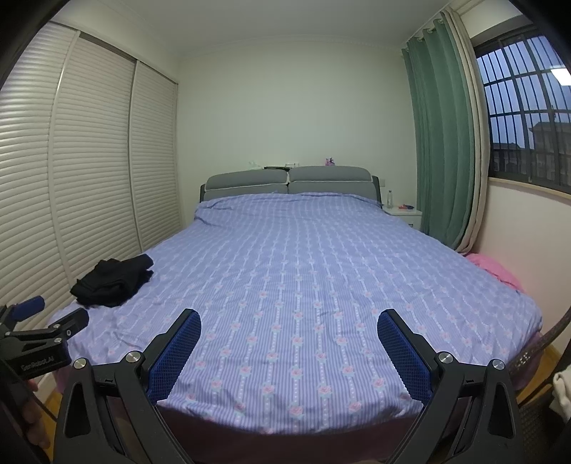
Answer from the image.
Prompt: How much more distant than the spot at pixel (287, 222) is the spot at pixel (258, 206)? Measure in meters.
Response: 0.36 metres

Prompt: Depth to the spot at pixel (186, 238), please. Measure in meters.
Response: 1.26 metres

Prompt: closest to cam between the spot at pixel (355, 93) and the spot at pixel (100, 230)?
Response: the spot at pixel (100, 230)

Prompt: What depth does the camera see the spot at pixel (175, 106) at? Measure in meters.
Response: 2.17 metres

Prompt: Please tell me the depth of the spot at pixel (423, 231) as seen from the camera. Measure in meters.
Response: 2.13 metres

